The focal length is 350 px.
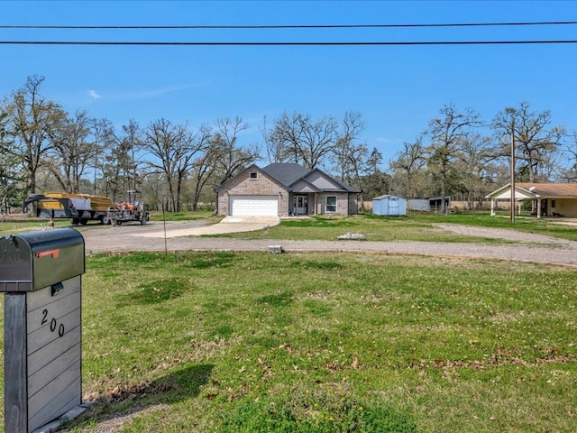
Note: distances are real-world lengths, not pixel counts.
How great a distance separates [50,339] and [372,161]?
52.2m

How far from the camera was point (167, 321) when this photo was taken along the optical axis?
183 inches

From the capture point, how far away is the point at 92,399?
9.30ft

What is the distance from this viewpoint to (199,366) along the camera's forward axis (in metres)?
3.37

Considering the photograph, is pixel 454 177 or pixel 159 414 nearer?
pixel 159 414

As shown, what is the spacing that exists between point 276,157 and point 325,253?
137 ft

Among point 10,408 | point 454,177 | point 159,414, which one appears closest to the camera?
point 10,408

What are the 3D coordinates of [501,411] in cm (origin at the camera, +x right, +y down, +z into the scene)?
(157, 144, 258)

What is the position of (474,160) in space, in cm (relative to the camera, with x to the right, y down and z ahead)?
(2622, -794, 4934)

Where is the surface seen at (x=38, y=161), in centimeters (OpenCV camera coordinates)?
(-2645, -577, 3703)

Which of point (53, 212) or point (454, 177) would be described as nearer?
point (53, 212)

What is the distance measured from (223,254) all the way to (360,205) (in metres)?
41.7

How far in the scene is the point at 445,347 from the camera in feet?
12.4

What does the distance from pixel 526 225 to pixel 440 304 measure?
23.2 metres

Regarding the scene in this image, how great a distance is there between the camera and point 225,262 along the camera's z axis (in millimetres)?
8922

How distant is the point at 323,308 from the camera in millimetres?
5074

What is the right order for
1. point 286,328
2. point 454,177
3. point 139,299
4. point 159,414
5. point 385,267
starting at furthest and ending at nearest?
point 454,177, point 385,267, point 139,299, point 286,328, point 159,414

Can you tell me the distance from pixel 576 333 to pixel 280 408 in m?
3.79

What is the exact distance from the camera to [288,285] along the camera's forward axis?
21.2 feet

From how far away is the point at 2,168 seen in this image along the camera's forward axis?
102 feet

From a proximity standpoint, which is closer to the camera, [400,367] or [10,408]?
[10,408]

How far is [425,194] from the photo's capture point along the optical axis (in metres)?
54.3

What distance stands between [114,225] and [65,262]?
73.4 ft
